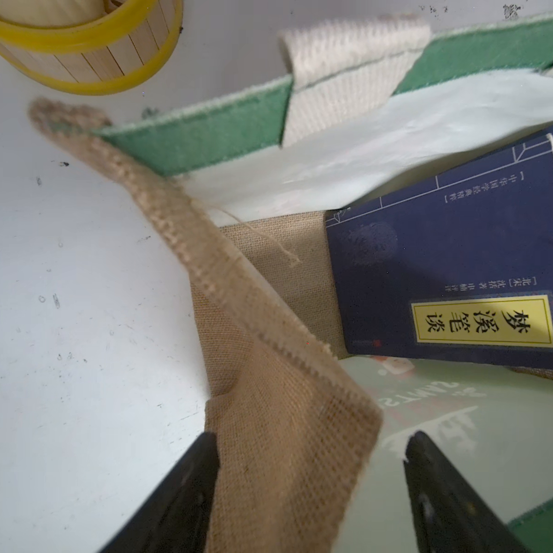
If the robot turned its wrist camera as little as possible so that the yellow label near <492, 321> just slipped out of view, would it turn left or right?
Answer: left
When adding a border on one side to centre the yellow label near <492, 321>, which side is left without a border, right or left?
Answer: left
